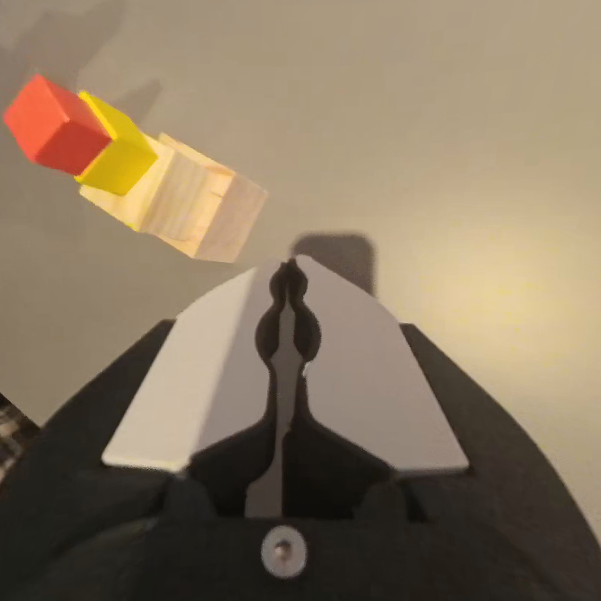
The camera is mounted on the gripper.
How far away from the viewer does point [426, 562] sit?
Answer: Around 5cm.
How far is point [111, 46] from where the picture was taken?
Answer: I'd estimate 27cm.
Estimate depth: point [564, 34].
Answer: Its depth is about 19cm.
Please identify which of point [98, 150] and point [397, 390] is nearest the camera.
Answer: Point [397, 390] is nearer.
